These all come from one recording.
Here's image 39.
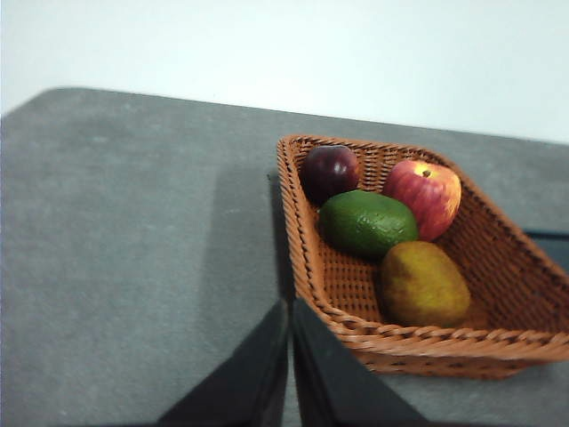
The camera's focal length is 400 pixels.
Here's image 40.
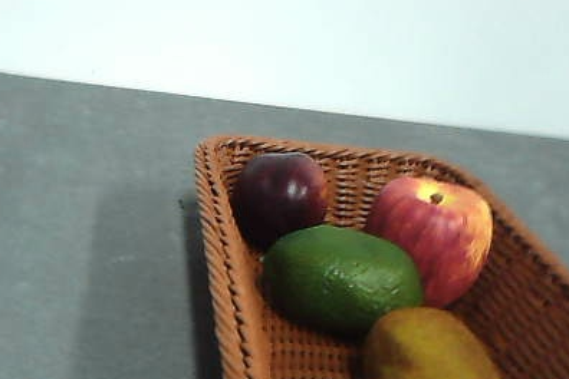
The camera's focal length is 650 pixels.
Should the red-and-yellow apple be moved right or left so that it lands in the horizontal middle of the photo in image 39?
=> left
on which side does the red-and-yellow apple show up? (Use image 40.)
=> right
